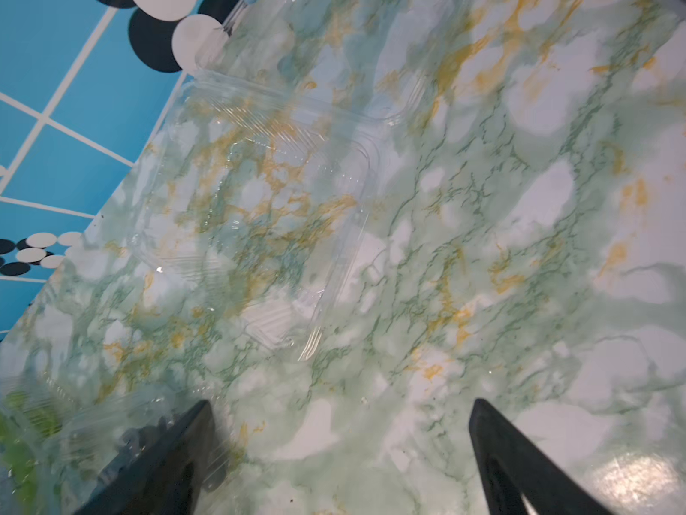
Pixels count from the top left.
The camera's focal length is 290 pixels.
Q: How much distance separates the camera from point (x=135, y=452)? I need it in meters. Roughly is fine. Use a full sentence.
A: Point (x=135, y=452) has a depth from the camera of 0.21 meters.
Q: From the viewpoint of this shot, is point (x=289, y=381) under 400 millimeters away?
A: yes
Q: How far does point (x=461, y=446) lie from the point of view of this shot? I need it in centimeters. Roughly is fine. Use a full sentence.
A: Measured from the camera, point (x=461, y=446) is 18 centimeters away.
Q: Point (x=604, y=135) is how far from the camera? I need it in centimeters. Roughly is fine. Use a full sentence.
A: The estimated depth of point (x=604, y=135) from the camera is 17 centimeters.
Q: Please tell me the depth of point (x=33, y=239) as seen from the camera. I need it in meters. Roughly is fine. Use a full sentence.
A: The estimated depth of point (x=33, y=239) from the camera is 0.32 meters.
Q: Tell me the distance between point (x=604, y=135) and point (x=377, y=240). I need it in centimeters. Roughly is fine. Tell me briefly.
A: Straight-line distance, point (x=604, y=135) to point (x=377, y=240): 14 centimeters.
